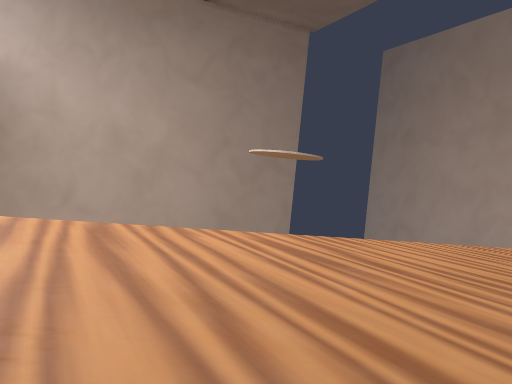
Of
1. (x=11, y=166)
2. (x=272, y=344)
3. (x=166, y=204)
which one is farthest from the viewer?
(x=166, y=204)

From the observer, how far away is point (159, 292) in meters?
0.347

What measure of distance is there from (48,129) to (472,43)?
4.659 m

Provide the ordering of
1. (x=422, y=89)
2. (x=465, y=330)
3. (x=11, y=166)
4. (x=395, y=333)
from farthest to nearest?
(x=422, y=89), (x=11, y=166), (x=465, y=330), (x=395, y=333)

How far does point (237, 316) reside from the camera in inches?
11.94

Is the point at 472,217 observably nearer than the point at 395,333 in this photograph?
No

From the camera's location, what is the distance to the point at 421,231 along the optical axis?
5.804m

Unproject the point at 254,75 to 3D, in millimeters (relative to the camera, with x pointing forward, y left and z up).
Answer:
(5893, 18, 1419)

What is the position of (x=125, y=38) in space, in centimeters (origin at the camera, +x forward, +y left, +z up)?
(525.2, 141.6, 166.6)

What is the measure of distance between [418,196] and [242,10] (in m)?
3.091

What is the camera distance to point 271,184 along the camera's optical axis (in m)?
6.055

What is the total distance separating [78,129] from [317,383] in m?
5.297

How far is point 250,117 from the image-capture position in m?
5.897

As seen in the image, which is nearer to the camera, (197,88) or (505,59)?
(505,59)

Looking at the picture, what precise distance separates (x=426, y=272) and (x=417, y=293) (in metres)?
0.163

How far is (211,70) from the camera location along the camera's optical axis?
5.667 meters

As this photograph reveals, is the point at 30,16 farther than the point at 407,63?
No

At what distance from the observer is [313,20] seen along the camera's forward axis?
5.875m

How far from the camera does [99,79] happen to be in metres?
5.161

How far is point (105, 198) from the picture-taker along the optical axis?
5.242m

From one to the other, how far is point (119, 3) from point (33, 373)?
561.6 centimetres

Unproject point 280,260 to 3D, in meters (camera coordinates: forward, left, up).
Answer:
(0.573, -0.029, -0.081)

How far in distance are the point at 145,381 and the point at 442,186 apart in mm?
5807
